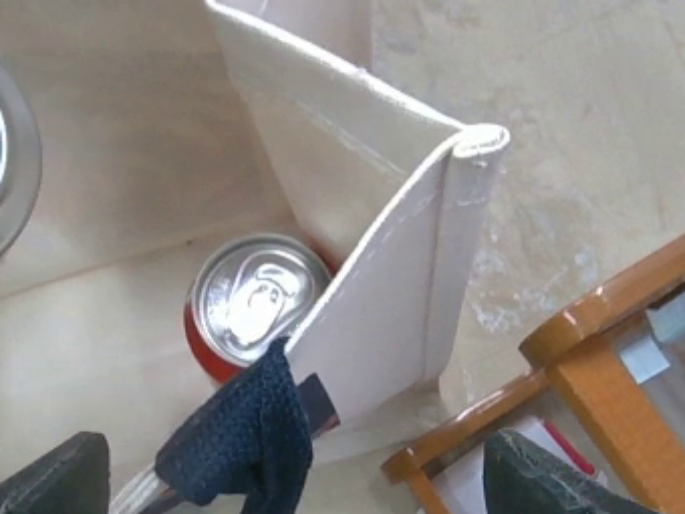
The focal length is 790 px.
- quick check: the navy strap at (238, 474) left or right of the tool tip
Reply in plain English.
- To center on the navy strap at (238, 474), the arm must translate left.
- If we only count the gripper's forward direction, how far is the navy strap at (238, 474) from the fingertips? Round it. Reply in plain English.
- The fingertips would draw level with the navy strap at (238, 474) after a forward move of 0.01 metres.
